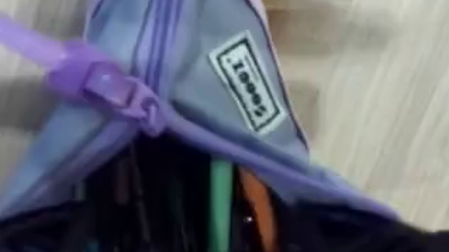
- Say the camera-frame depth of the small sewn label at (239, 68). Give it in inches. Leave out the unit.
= 7.6
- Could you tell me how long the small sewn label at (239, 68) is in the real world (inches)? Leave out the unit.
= 1.5
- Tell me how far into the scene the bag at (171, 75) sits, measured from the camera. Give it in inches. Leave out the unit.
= 6.6
